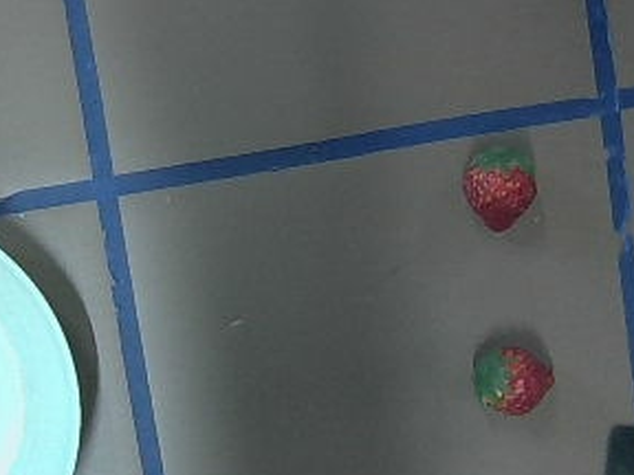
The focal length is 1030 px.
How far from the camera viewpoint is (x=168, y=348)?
0.469 meters

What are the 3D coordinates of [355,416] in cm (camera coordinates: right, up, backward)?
(1.7, -8.3, -48.3)

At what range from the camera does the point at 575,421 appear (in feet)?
1.631

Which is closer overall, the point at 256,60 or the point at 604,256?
the point at 256,60

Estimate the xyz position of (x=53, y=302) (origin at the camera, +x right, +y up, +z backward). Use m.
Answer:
(-0.119, -0.030, -0.460)

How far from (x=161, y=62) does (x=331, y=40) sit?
76 mm

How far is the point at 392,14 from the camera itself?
18.22 inches

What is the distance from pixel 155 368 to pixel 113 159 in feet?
0.320

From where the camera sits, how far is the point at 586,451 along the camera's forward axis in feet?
1.640

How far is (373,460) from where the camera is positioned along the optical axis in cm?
48.7

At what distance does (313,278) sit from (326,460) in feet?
0.283

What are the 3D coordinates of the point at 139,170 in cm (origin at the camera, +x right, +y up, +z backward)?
(-8.0, 3.0, -45.8)

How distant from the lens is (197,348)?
47.1 centimetres

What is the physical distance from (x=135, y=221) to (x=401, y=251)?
0.122 meters

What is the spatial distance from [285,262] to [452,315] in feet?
0.266

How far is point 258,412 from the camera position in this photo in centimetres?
47.8

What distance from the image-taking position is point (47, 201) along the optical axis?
454 mm

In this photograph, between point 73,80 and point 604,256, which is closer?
point 73,80

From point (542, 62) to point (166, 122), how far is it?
172mm

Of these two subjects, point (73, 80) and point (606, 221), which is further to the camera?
point (606, 221)

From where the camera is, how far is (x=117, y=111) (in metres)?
0.454
